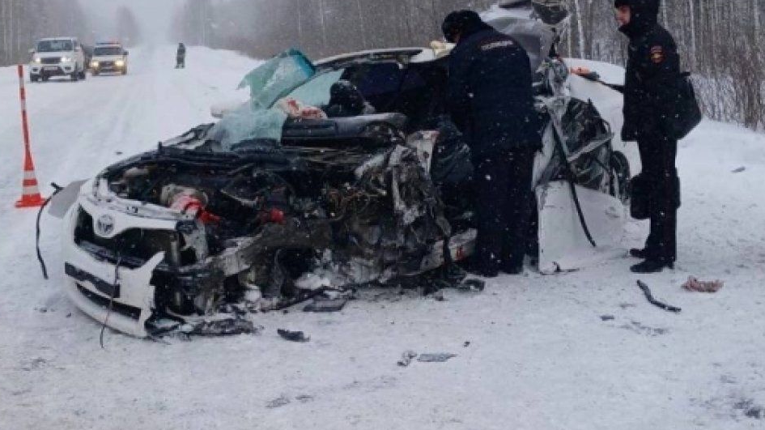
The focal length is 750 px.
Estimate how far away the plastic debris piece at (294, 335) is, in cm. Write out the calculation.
Opposite edges: (277, 333), (309, 338)
Actual size ≈ 17.1 cm
Apparent size = √((309 - 277)² + (338 - 333)²) = 32 px
Depth = focal length × actual size / apparent size = 750 × 17.1 / 32 = 400.8 cm
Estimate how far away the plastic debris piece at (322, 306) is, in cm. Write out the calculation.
Opposite edges: (304, 305), (346, 304)
Actual size ≈ 24.0 cm
Apparent size = √((346 - 304)² + (305 - 304)²) = 42 px
Depth = focal length × actual size / apparent size = 750 × 24.0 / 42 = 428.6 cm
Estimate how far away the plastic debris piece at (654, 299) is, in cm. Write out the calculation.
Opposite edges: (635, 281), (679, 312)
Actual size ≈ 30.9 cm
Apparent size = √((679 - 635)² + (312 - 281)²) = 54 px
Depth = focal length × actual size / apparent size = 750 × 30.9 / 54 = 429.2 cm
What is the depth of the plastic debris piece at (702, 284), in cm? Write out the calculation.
Opposite edges: (682, 283), (722, 287)
Actual size ≈ 24.4 cm
Apparent size = √((722 - 682)² + (287 - 283)²) = 40 px
Depth = focal length × actual size / apparent size = 750 × 24.4 / 40 = 457.5 cm
